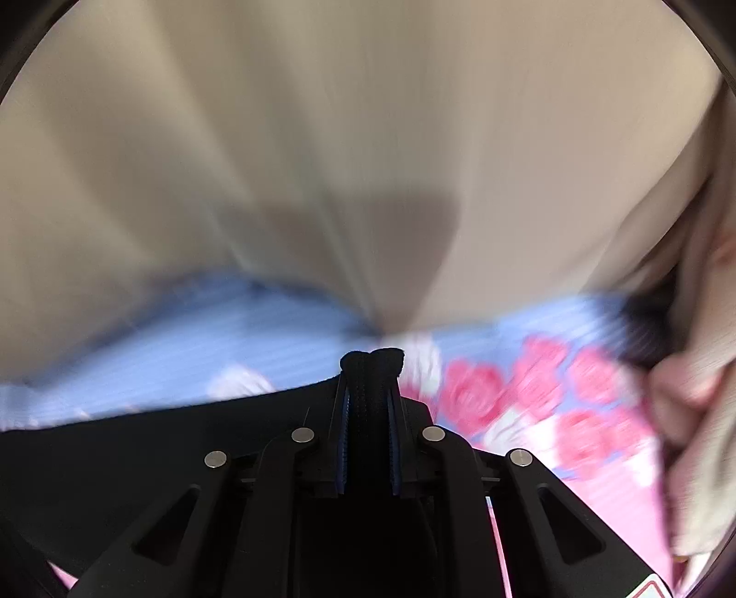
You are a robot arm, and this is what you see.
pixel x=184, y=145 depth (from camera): 8.4 cm.
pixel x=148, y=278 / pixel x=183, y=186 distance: 8.8 cm.
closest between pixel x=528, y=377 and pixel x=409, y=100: Pixel x=409, y=100.
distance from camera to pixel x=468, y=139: 8.2 cm.
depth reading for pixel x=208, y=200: 11.5 cm.
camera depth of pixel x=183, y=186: 10.2 cm.
